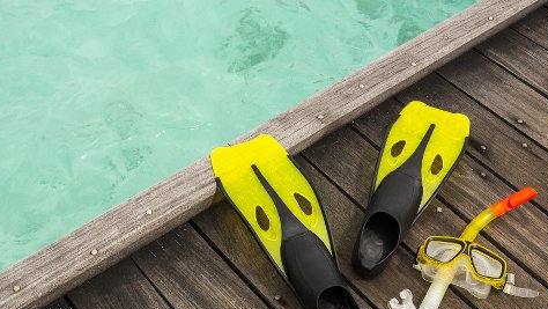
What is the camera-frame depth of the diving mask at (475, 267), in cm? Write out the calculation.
Opposite edges: (417, 252), (538, 293)
Physical size across the line of sight ≈ 37.8 cm
Size in pixels = √((538 - 417)² + (293 - 252)²) = 128 px
Focal length ≈ 650 px
Depth = focal length · physical size / size in pixels = 650 · 37.8 / 128 = 192.0 cm
